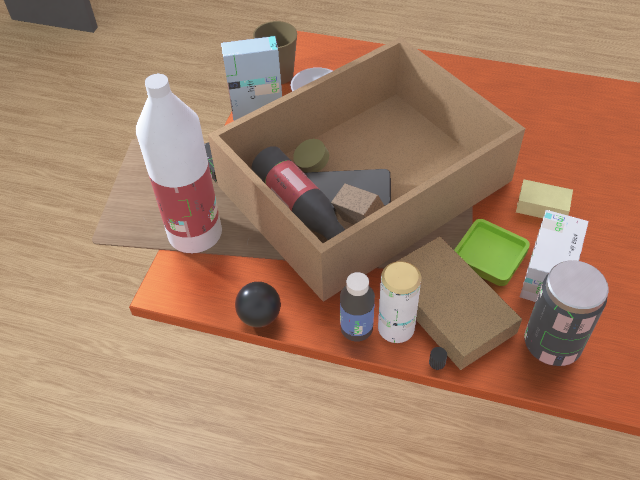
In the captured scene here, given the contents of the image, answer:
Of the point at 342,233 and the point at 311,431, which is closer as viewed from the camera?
the point at 342,233

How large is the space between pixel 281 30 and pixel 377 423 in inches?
42.09

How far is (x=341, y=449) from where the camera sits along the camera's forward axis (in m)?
1.92

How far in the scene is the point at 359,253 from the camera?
1088 mm

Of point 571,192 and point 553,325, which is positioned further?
point 571,192

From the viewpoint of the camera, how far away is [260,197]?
3.654 ft

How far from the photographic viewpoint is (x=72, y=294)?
225.0 cm

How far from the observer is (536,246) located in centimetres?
107.5

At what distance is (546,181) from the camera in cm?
125.6

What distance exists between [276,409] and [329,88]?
1033mm

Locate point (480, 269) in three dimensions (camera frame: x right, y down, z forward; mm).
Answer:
(243, 45, 1123)

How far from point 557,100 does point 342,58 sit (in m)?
0.42

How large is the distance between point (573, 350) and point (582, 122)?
0.51m

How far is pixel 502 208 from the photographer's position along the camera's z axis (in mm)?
1222

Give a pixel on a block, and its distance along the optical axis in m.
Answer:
[543,199], 1.192 m

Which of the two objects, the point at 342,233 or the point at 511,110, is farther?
the point at 511,110

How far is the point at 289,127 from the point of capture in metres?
1.27

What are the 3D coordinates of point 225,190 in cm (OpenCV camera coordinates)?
(-15.9, -8.3, 124.4)
